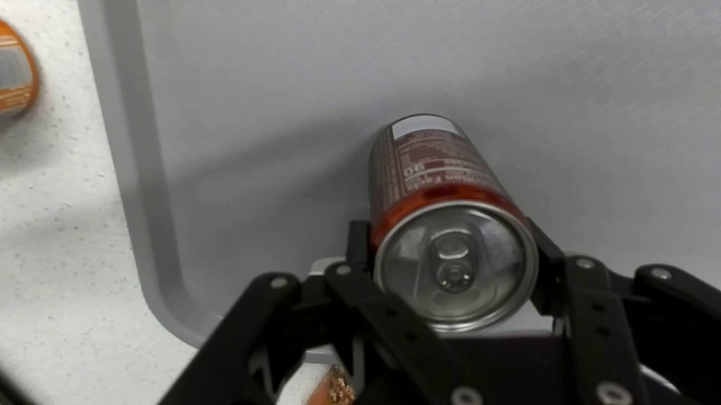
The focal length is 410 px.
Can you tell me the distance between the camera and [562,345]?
0.297 feet

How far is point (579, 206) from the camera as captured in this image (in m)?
0.243

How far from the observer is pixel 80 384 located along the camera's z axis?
32.5 centimetres

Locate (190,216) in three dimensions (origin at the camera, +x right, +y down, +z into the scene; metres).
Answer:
(-0.107, 0.012, 0.254)

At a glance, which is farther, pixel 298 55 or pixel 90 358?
pixel 90 358

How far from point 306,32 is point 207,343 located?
0.531 ft

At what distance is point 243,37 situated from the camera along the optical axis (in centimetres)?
20.7

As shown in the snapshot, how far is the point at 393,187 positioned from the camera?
0.155 m

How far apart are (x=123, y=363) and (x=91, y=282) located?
76 millimetres

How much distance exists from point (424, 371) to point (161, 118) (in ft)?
0.687

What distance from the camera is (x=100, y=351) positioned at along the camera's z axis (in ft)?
1.013

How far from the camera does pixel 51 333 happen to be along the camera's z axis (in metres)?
0.302

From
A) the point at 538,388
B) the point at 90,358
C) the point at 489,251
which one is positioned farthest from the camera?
the point at 90,358

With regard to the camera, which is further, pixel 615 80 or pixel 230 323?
pixel 615 80

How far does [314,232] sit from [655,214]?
0.205m

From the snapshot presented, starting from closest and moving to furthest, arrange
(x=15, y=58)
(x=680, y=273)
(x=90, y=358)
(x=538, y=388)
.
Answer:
1. (x=538, y=388)
2. (x=680, y=273)
3. (x=15, y=58)
4. (x=90, y=358)

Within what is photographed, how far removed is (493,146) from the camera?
9.00 inches

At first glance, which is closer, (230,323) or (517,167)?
(230,323)

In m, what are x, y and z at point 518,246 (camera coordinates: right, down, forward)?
(0.052, 0.017, 0.140)

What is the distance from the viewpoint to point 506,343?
9.1cm

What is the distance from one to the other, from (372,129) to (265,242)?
10.0 centimetres

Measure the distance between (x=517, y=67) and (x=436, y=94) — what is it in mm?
42

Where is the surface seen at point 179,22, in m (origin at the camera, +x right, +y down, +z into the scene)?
(-0.092, -0.088, 0.205)
